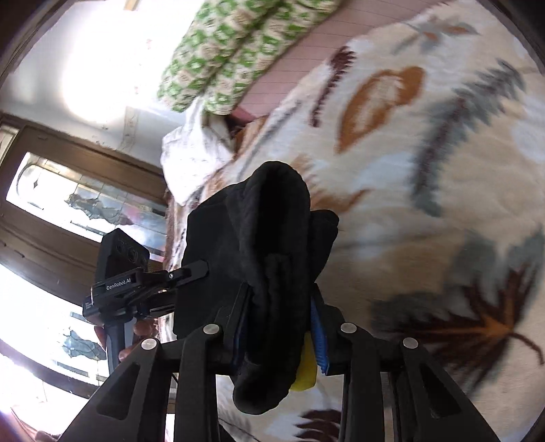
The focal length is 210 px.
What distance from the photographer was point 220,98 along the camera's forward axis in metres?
0.461

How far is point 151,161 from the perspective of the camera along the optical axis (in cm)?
122.7

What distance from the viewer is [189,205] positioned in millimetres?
816

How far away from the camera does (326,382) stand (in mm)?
142

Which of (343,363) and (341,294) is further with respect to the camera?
(341,294)

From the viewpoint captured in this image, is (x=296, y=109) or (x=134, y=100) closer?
(x=296, y=109)

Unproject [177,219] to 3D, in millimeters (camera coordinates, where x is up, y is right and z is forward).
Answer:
(10, -417, 863)

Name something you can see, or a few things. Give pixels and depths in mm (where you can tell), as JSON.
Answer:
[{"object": "pants", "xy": [268, 238], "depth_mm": 120}, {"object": "glass door", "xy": [66, 190]}, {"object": "yellow scrap", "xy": [303, 373], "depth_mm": 102}]

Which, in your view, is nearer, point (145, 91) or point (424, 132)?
point (424, 132)

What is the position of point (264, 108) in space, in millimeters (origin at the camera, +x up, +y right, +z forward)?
(310, -22, 522)

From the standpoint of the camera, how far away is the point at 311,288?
0.358 ft

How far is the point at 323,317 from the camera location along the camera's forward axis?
0.085 m

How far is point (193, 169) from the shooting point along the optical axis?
0.635 m

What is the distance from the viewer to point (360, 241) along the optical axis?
0.592 feet

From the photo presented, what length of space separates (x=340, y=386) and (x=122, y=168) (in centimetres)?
150.9

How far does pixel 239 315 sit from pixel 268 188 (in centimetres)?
7.5

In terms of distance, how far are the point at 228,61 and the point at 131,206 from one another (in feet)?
3.696

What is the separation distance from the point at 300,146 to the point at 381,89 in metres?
0.159
